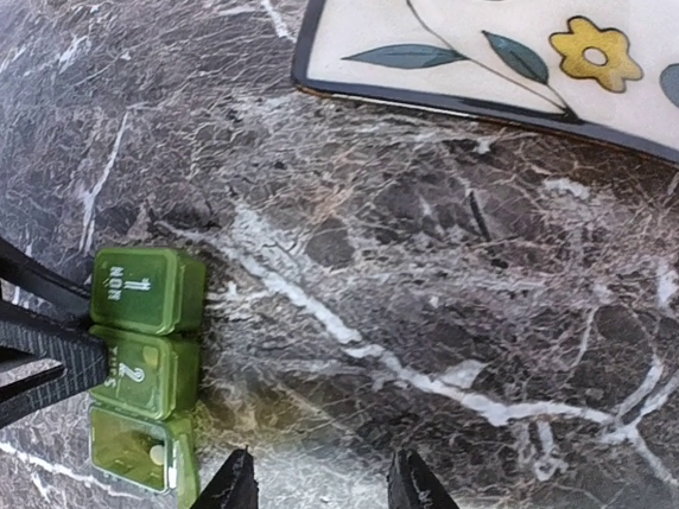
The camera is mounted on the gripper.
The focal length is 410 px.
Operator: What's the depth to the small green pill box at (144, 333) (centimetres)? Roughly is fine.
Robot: Maybe 12 cm.
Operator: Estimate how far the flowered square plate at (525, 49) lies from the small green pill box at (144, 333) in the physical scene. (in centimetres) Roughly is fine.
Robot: Just about 16 cm.
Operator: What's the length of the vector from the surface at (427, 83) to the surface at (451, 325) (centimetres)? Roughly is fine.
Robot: Around 7 cm.
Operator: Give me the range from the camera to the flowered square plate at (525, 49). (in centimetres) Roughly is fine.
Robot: Depth: 11 cm.
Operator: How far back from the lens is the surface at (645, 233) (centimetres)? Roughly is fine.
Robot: I'd estimate 11 cm.
